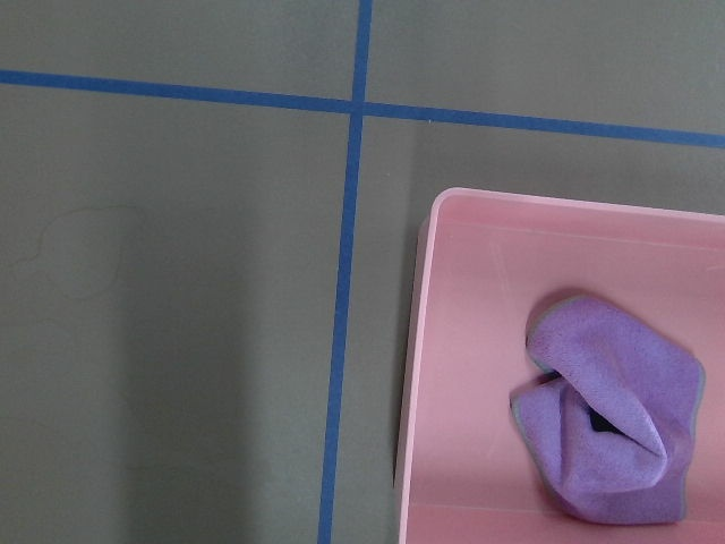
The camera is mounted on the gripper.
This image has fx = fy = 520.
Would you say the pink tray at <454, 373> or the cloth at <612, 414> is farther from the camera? The pink tray
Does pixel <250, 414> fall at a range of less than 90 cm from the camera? Yes
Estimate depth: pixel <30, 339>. 39.7 cm
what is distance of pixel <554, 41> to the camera 41.4 cm
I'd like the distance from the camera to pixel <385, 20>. 40.6 cm
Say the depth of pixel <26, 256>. 39.5 cm
